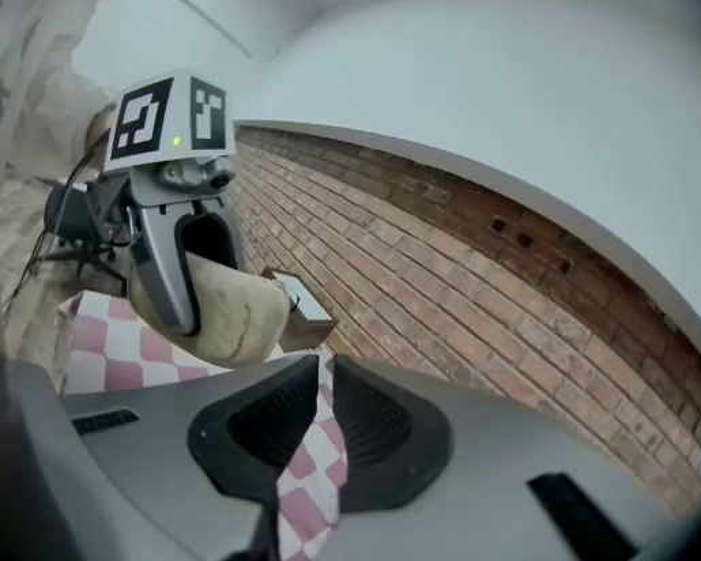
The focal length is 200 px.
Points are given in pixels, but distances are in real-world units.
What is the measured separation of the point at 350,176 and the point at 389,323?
0.544 meters

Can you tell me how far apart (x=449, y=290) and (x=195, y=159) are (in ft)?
1.784

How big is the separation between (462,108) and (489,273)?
429 mm

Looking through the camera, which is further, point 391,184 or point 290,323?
point 391,184

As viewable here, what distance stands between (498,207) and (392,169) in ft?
1.162

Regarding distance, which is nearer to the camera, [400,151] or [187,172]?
[187,172]

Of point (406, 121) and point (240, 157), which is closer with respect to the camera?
point (406, 121)

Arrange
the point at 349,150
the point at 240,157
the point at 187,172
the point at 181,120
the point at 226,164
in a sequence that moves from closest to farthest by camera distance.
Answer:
the point at 181,120, the point at 187,172, the point at 226,164, the point at 349,150, the point at 240,157

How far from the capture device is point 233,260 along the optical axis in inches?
7.31

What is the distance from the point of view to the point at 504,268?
1.452 feet

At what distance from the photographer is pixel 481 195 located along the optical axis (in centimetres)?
48.8

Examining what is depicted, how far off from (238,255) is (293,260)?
594 mm

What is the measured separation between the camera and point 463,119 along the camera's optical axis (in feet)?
1.302

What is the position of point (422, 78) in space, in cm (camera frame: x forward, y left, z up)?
(46.7, -25.3, 63.5)

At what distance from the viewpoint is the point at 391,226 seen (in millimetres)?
605

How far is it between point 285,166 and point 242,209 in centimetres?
37.2

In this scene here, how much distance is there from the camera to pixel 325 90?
2.306 ft

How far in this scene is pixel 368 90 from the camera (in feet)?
1.879

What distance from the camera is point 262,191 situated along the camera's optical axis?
1009 millimetres

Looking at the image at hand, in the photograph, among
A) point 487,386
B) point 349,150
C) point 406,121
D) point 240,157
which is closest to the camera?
point 487,386

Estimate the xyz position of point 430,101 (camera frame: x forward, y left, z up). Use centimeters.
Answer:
(44.7, -24.5, 50.0)

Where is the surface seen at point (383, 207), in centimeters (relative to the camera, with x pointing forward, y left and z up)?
(62.9, -10.7, 23.0)

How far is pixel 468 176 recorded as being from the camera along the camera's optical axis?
45.3 cm
